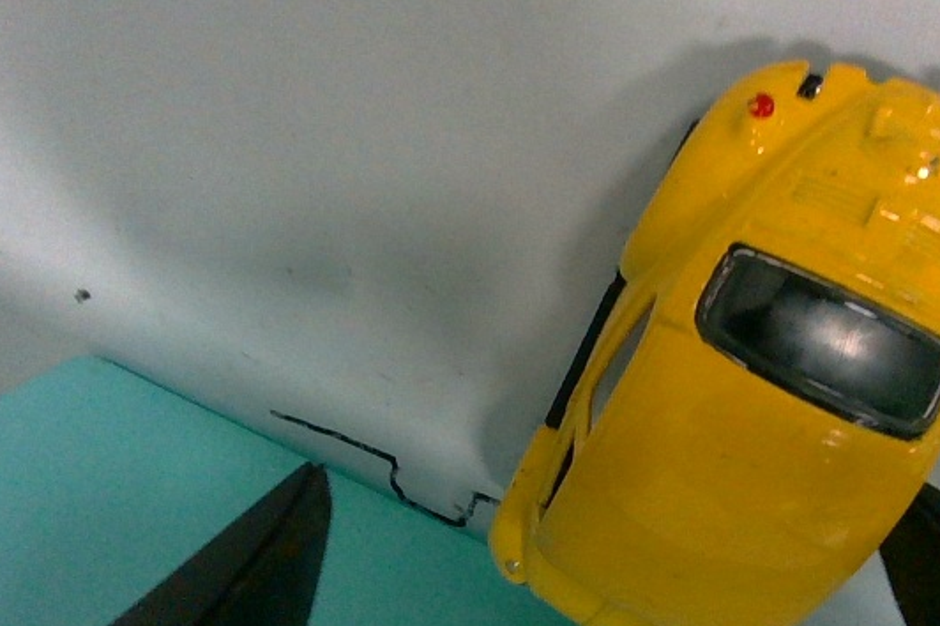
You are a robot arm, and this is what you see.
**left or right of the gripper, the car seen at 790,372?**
Right.

